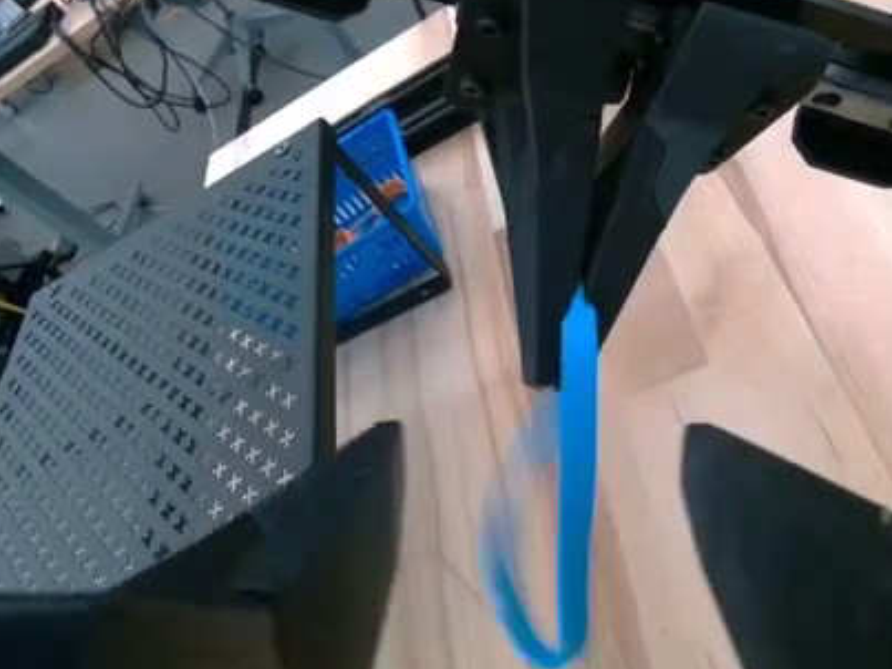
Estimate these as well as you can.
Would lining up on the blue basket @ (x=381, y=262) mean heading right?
no
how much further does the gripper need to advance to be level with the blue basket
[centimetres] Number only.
34
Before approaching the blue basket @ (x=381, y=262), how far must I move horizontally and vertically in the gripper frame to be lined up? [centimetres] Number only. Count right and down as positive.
[-7, 5]
